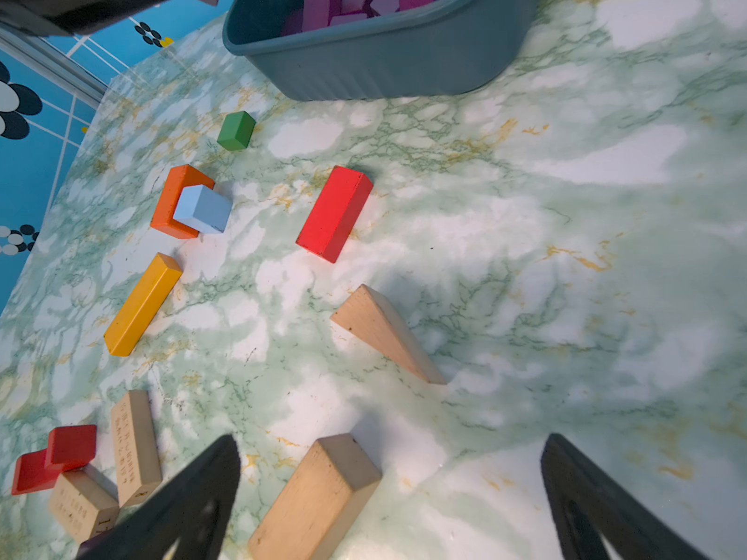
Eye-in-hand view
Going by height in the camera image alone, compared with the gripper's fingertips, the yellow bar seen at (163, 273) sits higher.
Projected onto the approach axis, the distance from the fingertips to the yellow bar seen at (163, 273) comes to 7 inches.
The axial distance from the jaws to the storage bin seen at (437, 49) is 6 inches.
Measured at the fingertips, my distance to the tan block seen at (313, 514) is 3 inches.
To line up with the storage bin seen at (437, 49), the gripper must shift right.
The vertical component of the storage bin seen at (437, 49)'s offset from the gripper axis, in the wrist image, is 5 inches up.
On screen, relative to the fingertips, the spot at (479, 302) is higher.
